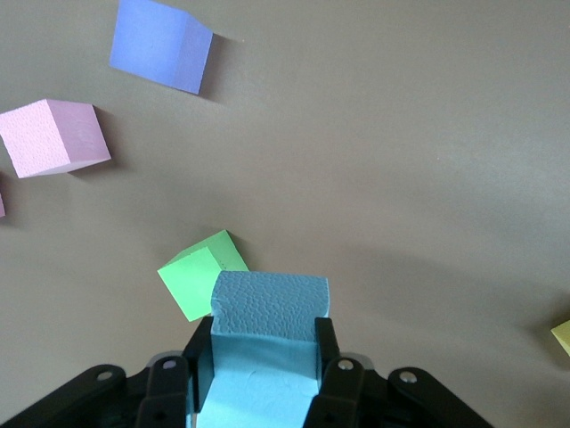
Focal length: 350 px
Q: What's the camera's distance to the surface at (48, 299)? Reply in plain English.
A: The camera is separated from the surface at (48, 299) by 43.6 cm.
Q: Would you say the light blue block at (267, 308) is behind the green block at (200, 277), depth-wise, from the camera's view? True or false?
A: false
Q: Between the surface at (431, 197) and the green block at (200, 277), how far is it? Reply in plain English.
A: The segment joining the green block at (200, 277) and the surface at (431, 197) has a length of 24.1 cm.
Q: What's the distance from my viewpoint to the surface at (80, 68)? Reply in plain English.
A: The estimated depth of the surface at (80, 68) from the camera is 36.0 cm.
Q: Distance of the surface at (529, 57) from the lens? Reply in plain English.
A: The depth of the surface at (529, 57) is 30.6 cm.
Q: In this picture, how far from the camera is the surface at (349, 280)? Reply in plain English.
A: The depth of the surface at (349, 280) is 37.8 cm.
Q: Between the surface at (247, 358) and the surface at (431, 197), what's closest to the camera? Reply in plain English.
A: Out of the surface at (247, 358) and the surface at (431, 197), closest to the camera is the surface at (247, 358).
